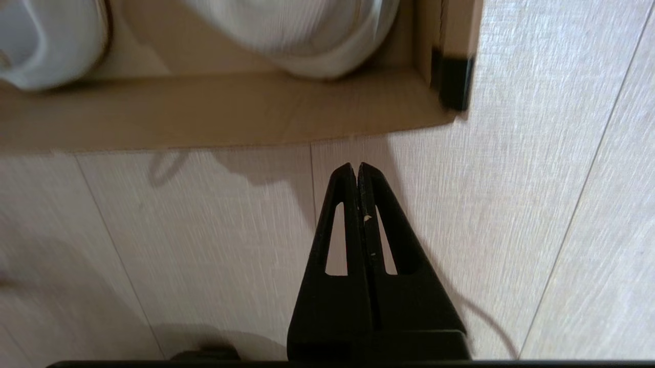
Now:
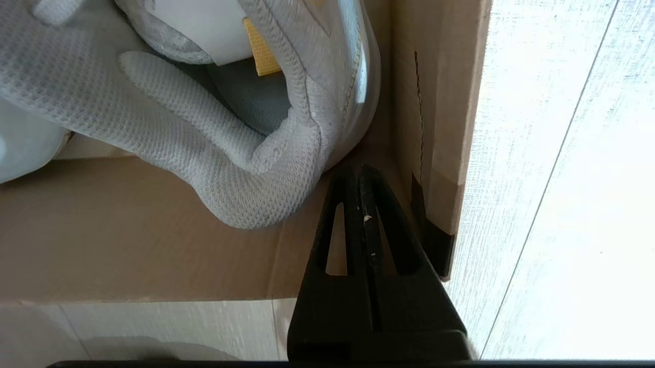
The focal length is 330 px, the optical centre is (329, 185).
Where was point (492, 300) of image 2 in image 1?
[531, 300]
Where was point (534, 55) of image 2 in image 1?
[568, 71]
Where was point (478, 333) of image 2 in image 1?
[518, 332]
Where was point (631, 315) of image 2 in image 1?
out of view
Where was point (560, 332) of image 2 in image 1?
[602, 335]
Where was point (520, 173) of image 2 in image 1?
[557, 178]
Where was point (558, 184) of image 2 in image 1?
[595, 189]
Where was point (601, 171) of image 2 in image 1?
[639, 176]
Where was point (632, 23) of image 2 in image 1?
out of view
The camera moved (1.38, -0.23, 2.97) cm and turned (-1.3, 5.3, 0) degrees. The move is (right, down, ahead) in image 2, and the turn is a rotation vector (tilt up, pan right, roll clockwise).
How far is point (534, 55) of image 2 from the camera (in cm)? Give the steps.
In image 1: (568, 71)
Lens distortion: small
With the camera's turn undone = (568, 71) rotated by (1.3, -5.3, 0) degrees = (526, 70)
Disparity in y = 70 − 55 = 15 px
Pixels from centre = 70 − 185 = -115 px
Depth = (focal length × move down − pixels from centre × move ahead) / disparity = (330 × (-0.23) − (-115) × 2.97) / 15 = (-75.9 − (-341.55)) / 15 = 265.65 / 15 = 17.7 cm
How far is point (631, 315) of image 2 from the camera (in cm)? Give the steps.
In image 1: out of view, so can't triangulate
Depth ≈ 28.4 cm
